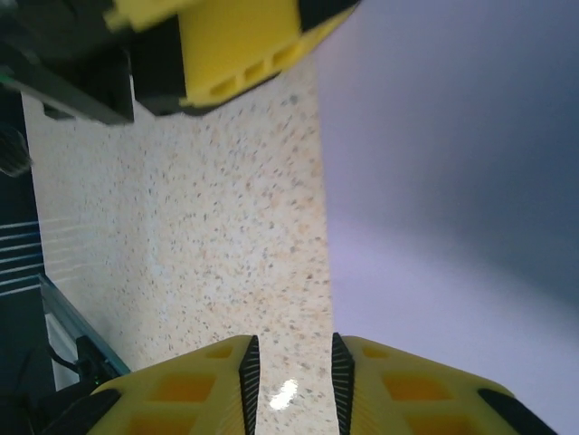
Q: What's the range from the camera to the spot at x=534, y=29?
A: About 0.095 metres.
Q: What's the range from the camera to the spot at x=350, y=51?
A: About 0.133 metres.
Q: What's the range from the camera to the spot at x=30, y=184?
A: About 0.538 metres.
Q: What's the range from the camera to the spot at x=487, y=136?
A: About 0.106 metres.
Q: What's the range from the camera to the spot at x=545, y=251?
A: About 0.101 metres.
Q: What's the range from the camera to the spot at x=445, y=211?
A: About 0.118 metres.
